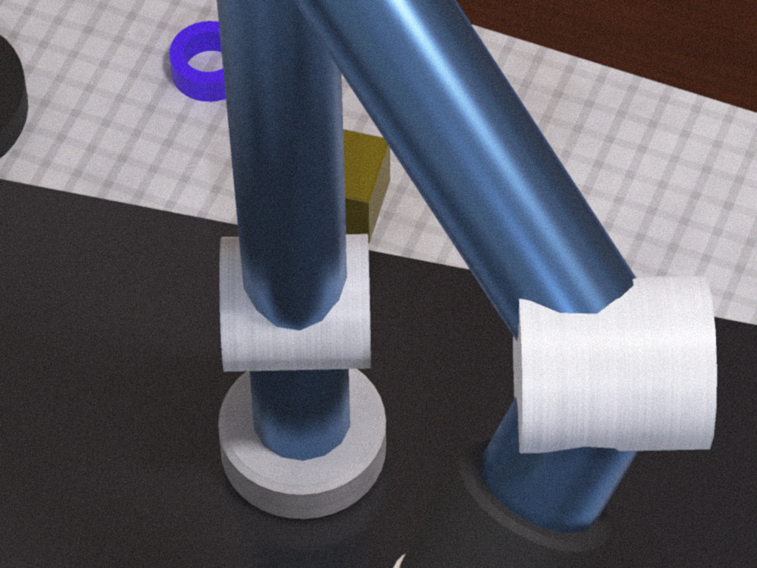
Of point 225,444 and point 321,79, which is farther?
point 225,444

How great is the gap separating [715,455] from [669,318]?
53.5cm

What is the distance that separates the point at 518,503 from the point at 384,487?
47.9cm

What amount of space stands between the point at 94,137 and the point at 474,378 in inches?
11.56

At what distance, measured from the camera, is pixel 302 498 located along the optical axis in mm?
1729

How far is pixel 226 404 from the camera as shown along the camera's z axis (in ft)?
5.760

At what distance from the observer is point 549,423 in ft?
4.115

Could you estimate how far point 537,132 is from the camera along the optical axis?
4.166ft

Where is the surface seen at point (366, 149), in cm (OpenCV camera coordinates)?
(-0.7, -8.1, 184.7)

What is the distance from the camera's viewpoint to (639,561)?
5.693ft

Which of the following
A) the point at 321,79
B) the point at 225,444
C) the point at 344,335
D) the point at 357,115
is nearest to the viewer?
the point at 321,79

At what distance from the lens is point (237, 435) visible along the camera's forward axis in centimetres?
174.3

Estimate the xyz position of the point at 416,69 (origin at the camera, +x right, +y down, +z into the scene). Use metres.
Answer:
(0.015, -0.087, 1.248)

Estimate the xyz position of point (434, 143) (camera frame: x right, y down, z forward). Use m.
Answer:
(0.023, -0.057, 1.252)

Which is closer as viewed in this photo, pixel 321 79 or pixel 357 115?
pixel 321 79

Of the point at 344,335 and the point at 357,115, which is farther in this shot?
the point at 357,115

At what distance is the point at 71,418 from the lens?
1.791m

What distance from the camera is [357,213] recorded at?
1.838 metres

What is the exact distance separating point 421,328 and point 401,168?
12.0 centimetres

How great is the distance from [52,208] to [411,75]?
2.181ft

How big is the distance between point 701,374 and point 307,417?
0.484 m

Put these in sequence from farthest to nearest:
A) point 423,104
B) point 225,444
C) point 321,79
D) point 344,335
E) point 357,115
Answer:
point 357,115, point 225,444, point 344,335, point 321,79, point 423,104

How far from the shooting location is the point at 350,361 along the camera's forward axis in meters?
1.636
